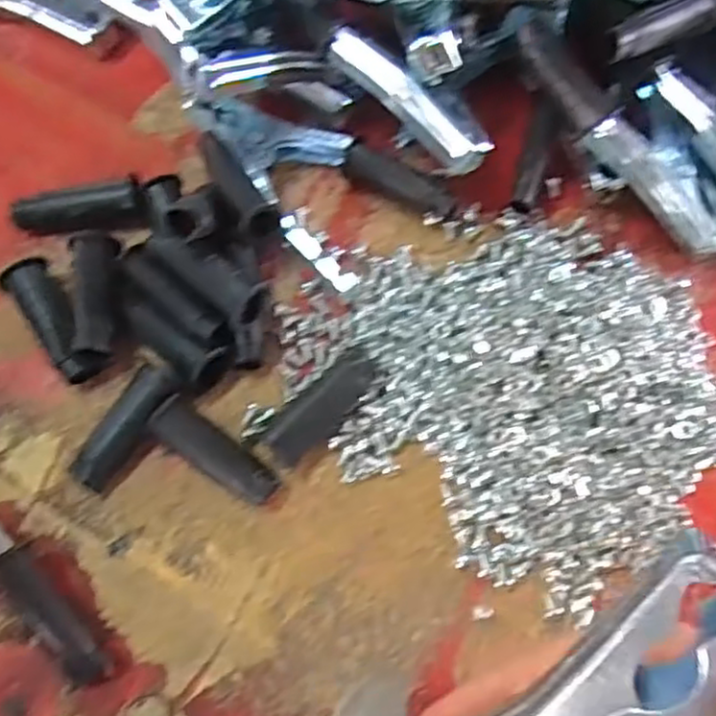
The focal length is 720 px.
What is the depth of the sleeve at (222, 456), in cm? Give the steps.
Opposite edges: (158, 408), (270, 498)
Physical size: about 6.4 cm
Size in pixels = sqrt((270 - 158)^2 + (498 - 408)^2) = 144 px
Distance from the camera = focal length * physical size / size in pixels = 720 * 6.4 / 144 = 32.0 cm
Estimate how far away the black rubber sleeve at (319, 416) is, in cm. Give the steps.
Opposite edges: (271, 452), (374, 365)
Physical size: about 6.2 cm
Size in pixels = sqrt((374 - 271)^2 + (452 - 365)^2) = 135 px
Distance from the camera = focal length * physical size / size in pixels = 720 * 6.2 / 135 = 33.1 cm
